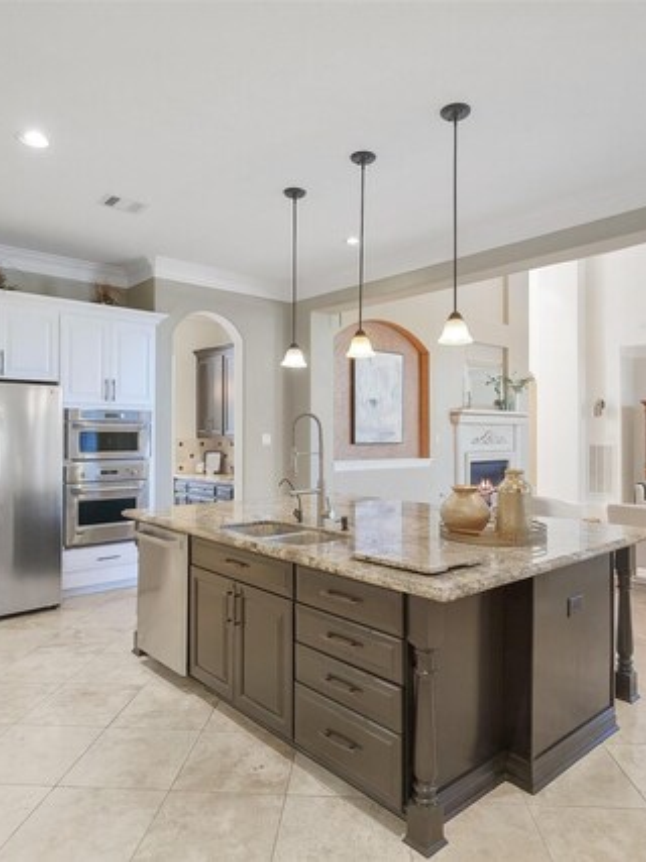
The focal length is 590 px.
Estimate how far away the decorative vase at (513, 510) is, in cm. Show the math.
Opposite edges: (512, 468), (511, 541)
Actual span ~ 28.4 cm
Span in the image = sqrt((512 - 511)**2 + (541 - 468)**2) = 73 px
Distance from the camera = focal length * actual span / span in the image = 590 * 28.4 / 73 = 229.5 cm
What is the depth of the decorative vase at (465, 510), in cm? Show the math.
Opposite edges: (440, 510), (491, 510)
Actual span ~ 20.9 cm
Span in the image = 491 - 440 = 51 px
Distance from the camera = focal length * actual span / span in the image = 590 * 20.9 / 51 = 241.8 cm
